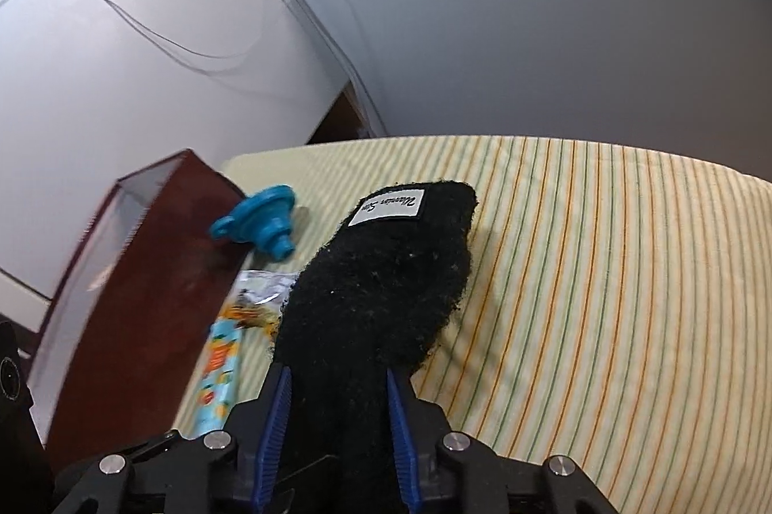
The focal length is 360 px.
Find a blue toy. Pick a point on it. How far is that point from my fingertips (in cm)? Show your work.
Where the fingertips would meet: at (337, 379), depth ≈ 12.9 cm
Blue toy: at (259, 221), depth ≈ 26.0 cm
Forward = object depth - fingertip depth = 26.0 - 12.9 = 13.1 cm
Right of the fingertips ≈ -5.8 cm
Down from the fingertips ≈ -8.2 cm
Straight-line distance = √(forward² + right² + down²) = √(13.1² + (-5.8)² + (-8.2)²) = 16.5 cm
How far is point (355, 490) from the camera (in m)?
0.101
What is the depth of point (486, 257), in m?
0.189
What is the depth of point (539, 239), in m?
0.175
